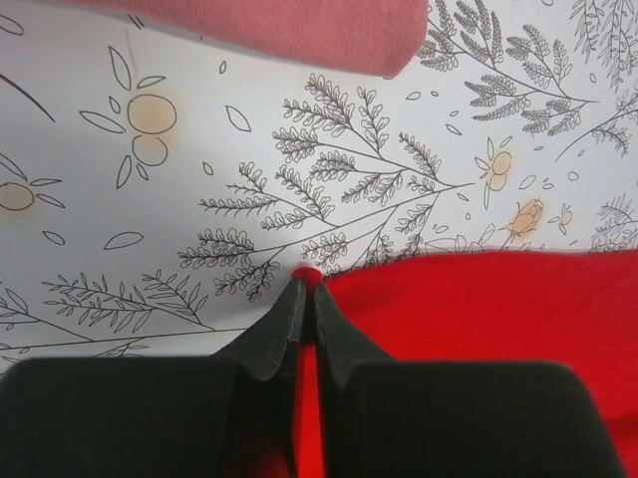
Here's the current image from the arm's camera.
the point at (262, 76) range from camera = 4.5 in
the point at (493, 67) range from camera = 5.7 in
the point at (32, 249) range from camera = 4.3 in
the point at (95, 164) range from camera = 4.2 in
